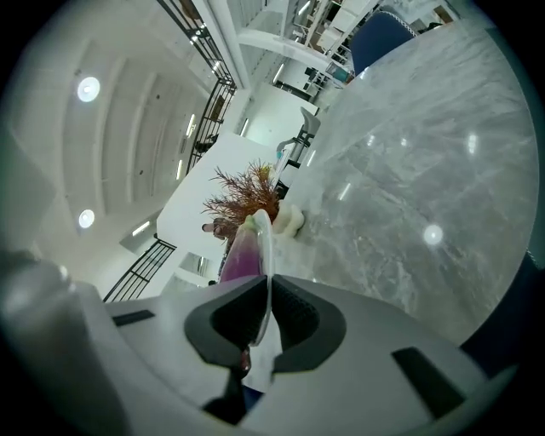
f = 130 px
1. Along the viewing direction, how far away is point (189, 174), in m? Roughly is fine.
3.03
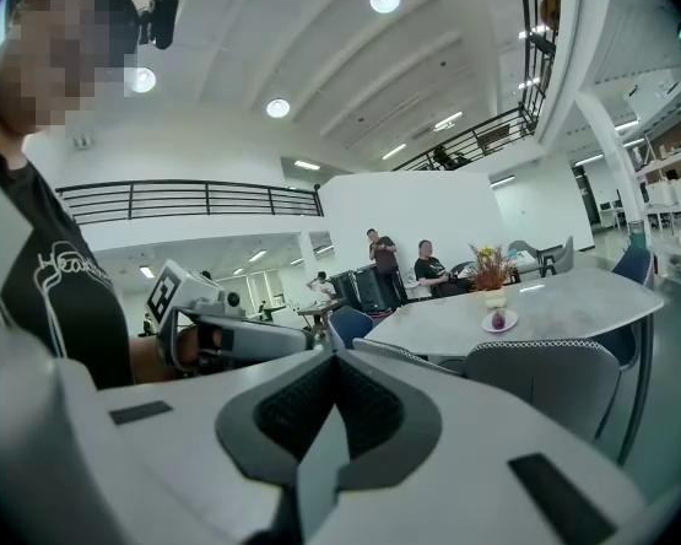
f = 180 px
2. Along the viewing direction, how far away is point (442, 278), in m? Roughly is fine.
2.17
